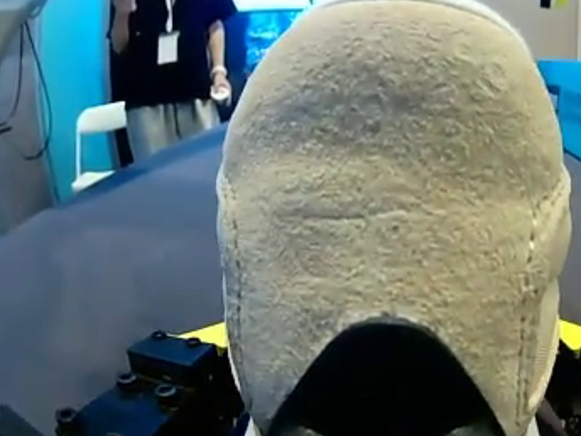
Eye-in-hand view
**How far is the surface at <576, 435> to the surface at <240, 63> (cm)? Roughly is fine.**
232 centimetres

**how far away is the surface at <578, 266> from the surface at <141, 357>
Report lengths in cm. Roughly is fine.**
22 centimetres

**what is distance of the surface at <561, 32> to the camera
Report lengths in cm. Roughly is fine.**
117 centimetres

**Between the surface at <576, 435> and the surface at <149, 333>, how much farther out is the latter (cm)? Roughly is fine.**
11 centimetres

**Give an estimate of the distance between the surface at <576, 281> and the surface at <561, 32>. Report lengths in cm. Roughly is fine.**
178 centimetres

